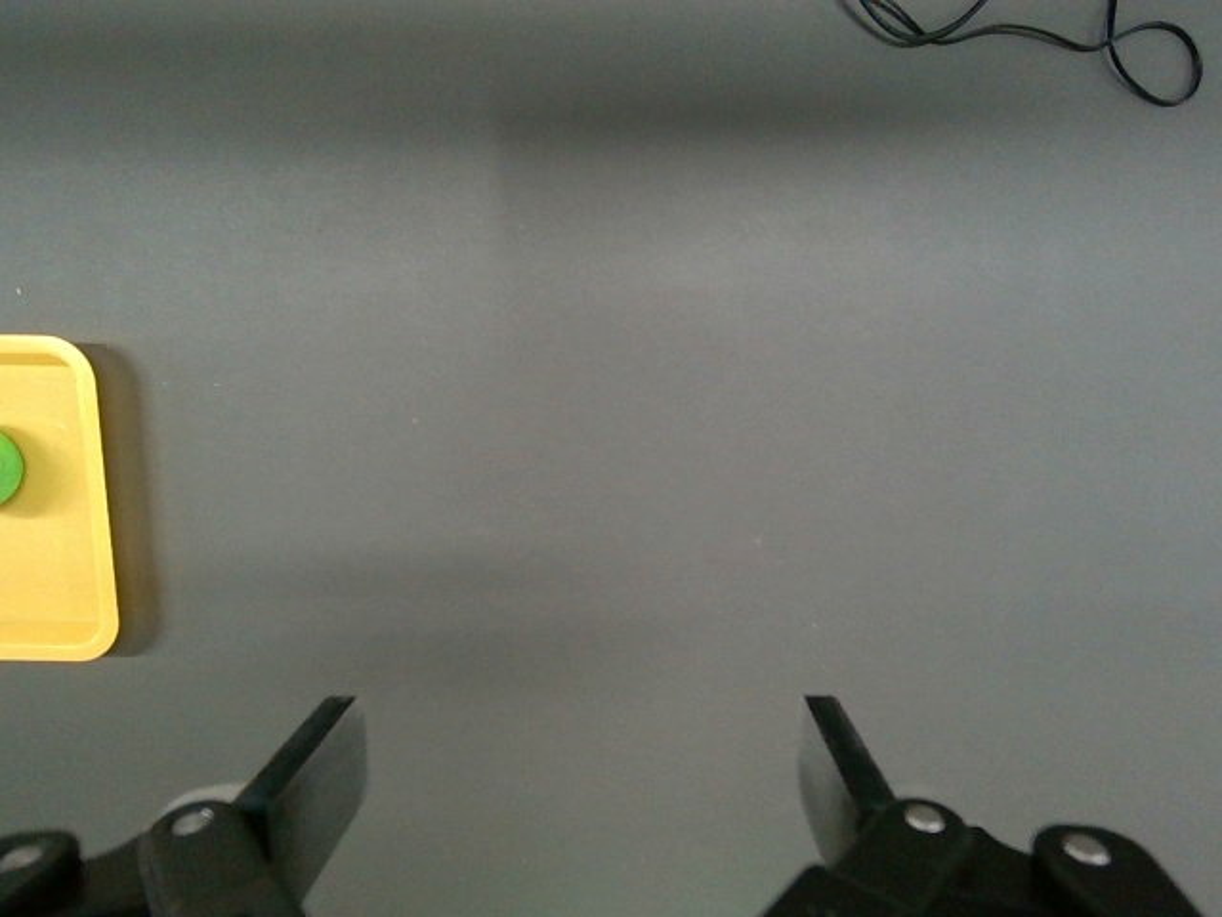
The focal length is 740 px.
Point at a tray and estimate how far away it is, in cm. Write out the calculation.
Pixel: (65, 574)
Edge pixels: (61, 339), (61, 661)
Span in pixels = 661 - 339 = 322 px
Real span ≈ 26.6 cm
Distance = focal length * real span / span in pixels = 740 * 26.6 / 322 = 61.1 cm
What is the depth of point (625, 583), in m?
0.60
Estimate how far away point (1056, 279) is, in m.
0.56
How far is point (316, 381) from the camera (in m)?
0.59
